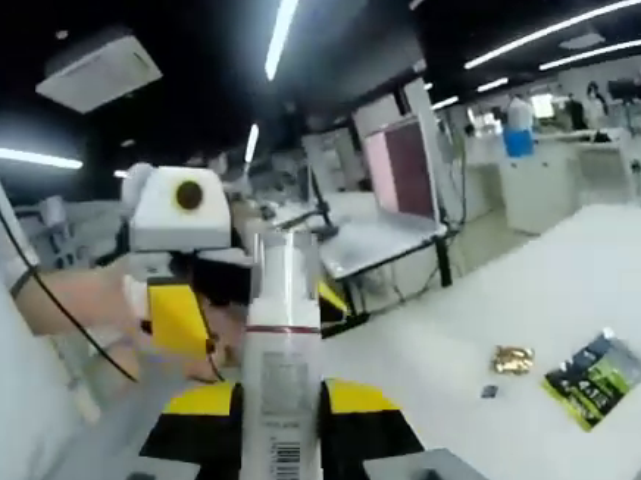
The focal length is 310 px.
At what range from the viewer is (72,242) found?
13.870ft

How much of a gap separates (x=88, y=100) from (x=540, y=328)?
3.499m

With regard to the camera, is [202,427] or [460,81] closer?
[202,427]

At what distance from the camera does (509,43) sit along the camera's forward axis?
141.98 inches

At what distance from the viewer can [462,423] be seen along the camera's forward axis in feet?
0.978

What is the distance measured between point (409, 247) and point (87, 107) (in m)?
3.334

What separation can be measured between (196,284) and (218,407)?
145 mm

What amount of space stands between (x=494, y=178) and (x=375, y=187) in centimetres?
292.1

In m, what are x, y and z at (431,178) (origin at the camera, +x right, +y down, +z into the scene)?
(0.228, -0.125, 0.600)

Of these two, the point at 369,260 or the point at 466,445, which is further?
the point at 369,260

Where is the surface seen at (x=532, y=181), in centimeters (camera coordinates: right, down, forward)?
(188.9, -51.8, 225.2)

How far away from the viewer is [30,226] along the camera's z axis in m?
3.602

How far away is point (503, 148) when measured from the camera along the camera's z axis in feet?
8.770

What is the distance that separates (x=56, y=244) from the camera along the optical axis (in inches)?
158.28

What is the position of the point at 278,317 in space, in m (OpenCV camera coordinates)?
(-0.015, 0.029, 0.112)

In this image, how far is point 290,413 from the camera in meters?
0.096

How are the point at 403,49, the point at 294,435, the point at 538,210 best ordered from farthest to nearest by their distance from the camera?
the point at 538,210
the point at 403,49
the point at 294,435

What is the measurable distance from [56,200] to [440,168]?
19.931 feet

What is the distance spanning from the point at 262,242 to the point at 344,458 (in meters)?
0.088

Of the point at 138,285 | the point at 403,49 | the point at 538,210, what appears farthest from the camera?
the point at 538,210

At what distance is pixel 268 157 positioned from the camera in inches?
181.25

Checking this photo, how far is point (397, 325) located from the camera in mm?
581

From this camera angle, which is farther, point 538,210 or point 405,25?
point 538,210
